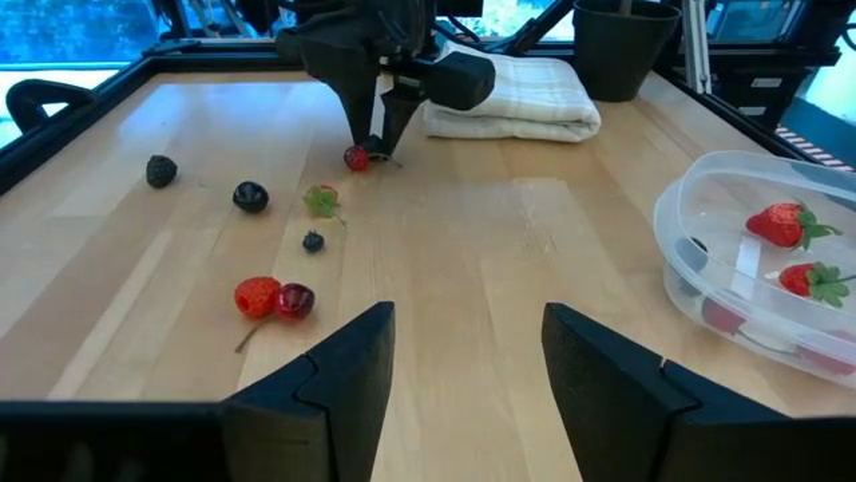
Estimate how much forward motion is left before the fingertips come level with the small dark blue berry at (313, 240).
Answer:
187 millimetres
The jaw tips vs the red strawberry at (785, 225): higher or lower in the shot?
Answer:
lower
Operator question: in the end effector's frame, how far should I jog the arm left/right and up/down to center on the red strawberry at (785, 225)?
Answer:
237 millimetres to the right and 34 millimetres down
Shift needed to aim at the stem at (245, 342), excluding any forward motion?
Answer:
115 millimetres to the left and 78 millimetres down
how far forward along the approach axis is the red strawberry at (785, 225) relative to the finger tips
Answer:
192 millimetres
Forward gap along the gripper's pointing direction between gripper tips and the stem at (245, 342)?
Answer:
112 millimetres
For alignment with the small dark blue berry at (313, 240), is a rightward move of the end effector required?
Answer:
nope
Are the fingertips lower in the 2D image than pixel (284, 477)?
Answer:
nope
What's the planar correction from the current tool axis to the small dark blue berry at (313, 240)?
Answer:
93 millimetres to the left and 44 millimetres down
